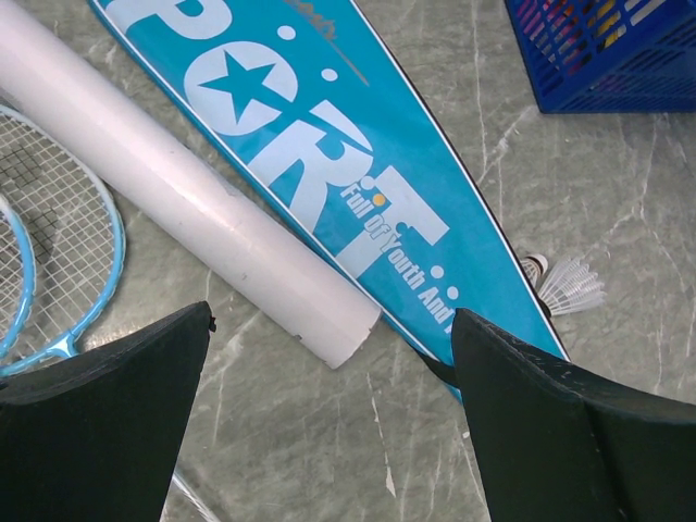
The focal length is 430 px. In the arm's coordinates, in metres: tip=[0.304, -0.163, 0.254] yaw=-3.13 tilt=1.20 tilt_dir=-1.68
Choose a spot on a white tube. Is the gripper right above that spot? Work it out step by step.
White tube: at (51, 84)
Going straight down, the gripper lands at: (254, 361)
Error right in the picture ≈ -0.172 m
Error up in the picture ≈ 0.190 m
Picture right, in the arm's axes = (cos(yaw), sin(yaw)) = (cos(-3.13), sin(-3.13)) = (-1.000, -0.012)
Picture up, in the arm's axes = (-sin(yaw), cos(yaw)) = (0.012, -1.000)
Move = error right * picture right + error up * picture up = -0.172 * (-1.000, -0.012) + 0.190 * (0.012, -1.000) = (0.174, -0.188) m
Target = tip + move = (0.304, -0.163) + (0.174, -0.188) = (0.478, -0.351) m
Distance to move = sqrt(0.174^2 + (-0.188)^2) = 0.256 m
Lined up (within 0.02 m)? 0.256 >= 0.02, so no
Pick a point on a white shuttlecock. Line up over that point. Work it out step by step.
White shuttlecock: at (571, 288)
Going straight down, the gripper lands at: (254, 361)
Error right in the picture ≈ 0.300 m
Error up in the picture ≈ 0.079 m
Picture right, in the arm's axes = (cos(yaw), sin(yaw)) = (cos(-3.13), sin(-3.13)) = (-1.000, -0.012)
Picture up, in the arm's axes = (-sin(yaw), cos(yaw)) = (0.012, -1.000)
Move = error right * picture right + error up * picture up = 0.300 * (-1.000, -0.012) + 0.079 * (0.012, -1.000) = (-0.299, -0.083) m
Target = tip + move = (0.304, -0.163) + (-0.299, -0.083) = (0.005, -0.246) m
Distance to move = sqrt((-0.299)^2 + (-0.083)^2) = 0.310 m
Lined up to begin with (within 0.02 m)? 0.310 >= 0.02, so no
